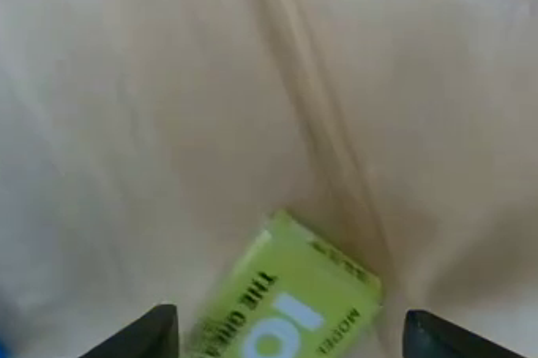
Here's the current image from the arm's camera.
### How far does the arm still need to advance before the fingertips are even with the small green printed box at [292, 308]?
6 mm from the fingertips.

